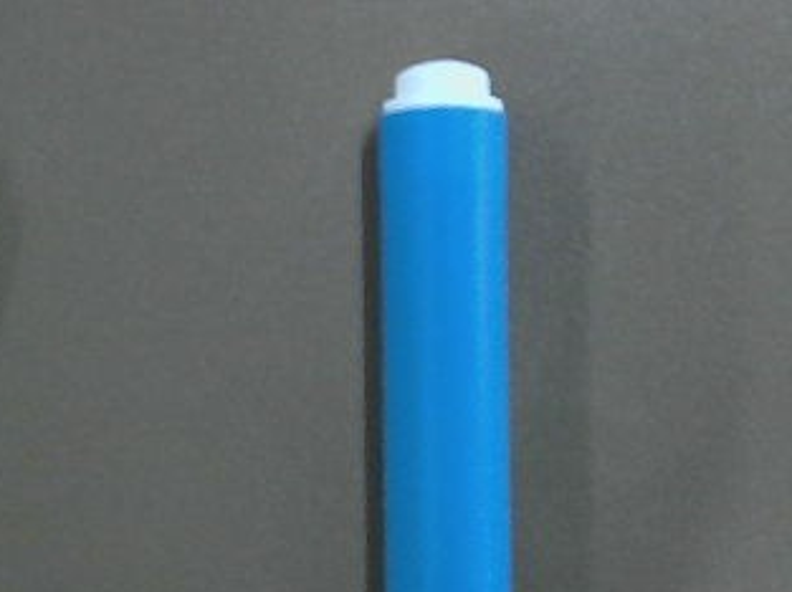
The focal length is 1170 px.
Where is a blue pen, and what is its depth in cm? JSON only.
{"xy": [444, 249], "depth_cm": 14.2}
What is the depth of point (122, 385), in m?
0.154
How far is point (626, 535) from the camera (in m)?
0.154
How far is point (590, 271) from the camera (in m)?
0.155
